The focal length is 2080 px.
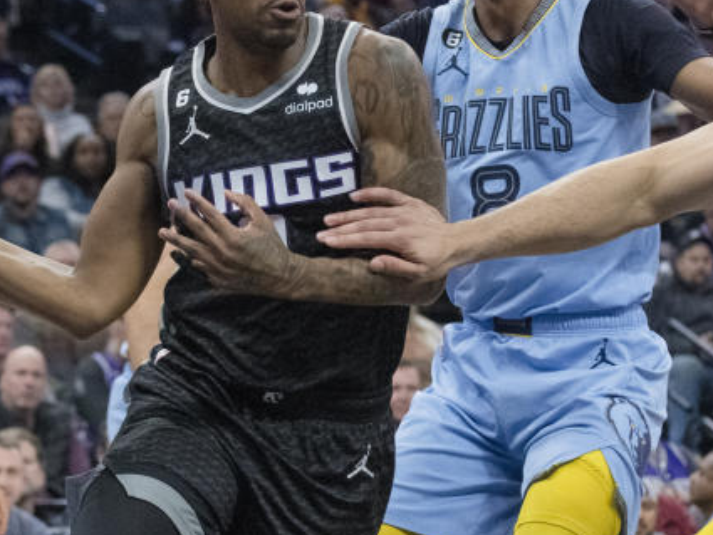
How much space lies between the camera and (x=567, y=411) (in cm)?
498

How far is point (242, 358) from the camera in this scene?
171 inches

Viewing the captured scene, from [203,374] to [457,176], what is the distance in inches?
44.6

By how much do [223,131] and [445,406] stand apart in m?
1.13

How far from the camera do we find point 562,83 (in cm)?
517

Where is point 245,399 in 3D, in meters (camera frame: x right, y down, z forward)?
(-0.23, 0.28, 4.35)

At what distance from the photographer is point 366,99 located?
4.36 m

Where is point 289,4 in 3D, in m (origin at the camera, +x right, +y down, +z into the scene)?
(-0.14, -0.55, 4.34)

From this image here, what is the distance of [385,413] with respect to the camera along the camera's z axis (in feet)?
14.9

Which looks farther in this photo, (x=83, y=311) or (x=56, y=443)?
(x=56, y=443)

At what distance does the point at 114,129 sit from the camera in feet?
42.6

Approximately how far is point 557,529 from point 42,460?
17.3 ft

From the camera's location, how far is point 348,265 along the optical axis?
4144mm

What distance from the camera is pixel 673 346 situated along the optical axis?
12119 mm

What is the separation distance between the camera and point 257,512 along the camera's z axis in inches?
169

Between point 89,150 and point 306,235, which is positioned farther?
point 89,150

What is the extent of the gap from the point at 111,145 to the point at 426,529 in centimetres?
855

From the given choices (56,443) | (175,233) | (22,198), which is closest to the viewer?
(175,233)

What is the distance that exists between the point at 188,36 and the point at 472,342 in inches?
404

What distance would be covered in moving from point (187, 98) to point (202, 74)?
80mm

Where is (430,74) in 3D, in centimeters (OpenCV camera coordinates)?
(19, -50, 537)

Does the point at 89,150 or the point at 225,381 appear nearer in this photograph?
the point at 225,381

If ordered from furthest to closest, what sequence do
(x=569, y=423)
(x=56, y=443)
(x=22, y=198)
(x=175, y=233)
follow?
(x=22, y=198), (x=56, y=443), (x=569, y=423), (x=175, y=233)
